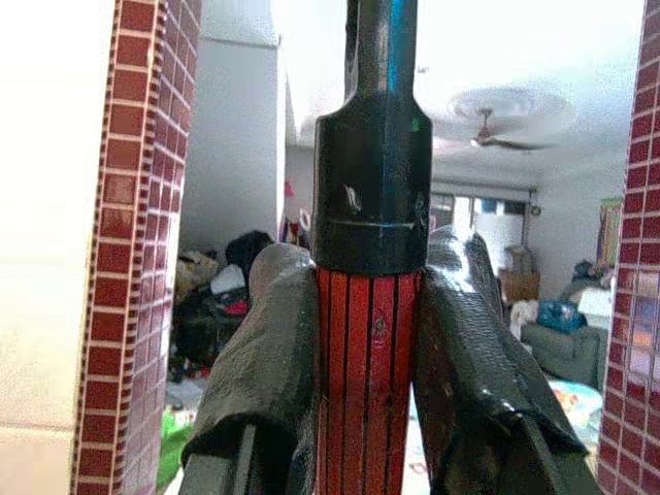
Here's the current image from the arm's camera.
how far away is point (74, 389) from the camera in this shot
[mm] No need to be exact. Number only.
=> 601
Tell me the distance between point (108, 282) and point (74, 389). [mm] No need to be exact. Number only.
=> 169
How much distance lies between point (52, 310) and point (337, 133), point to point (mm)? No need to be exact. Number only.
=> 675
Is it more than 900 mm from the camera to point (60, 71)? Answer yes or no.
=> No.
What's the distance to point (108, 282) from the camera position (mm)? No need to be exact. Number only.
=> 578
